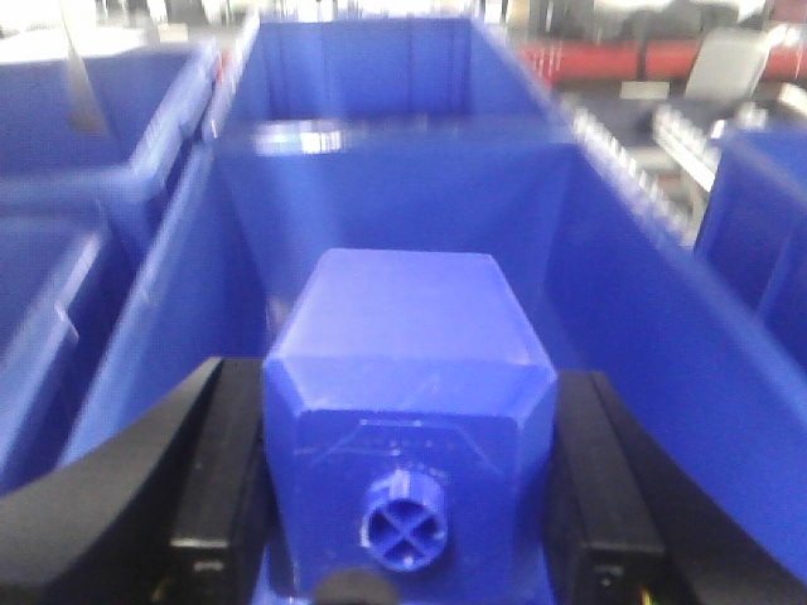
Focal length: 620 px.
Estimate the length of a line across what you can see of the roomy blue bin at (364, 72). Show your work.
Physical size ≈ 33.3 cm
Edges: (226, 78), (521, 66)
Size in pixels = √((521 - 226)² + (78 - 66)²) = 295 px
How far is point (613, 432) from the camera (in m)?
0.090
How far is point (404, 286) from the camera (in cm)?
11.0
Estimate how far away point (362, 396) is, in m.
0.082
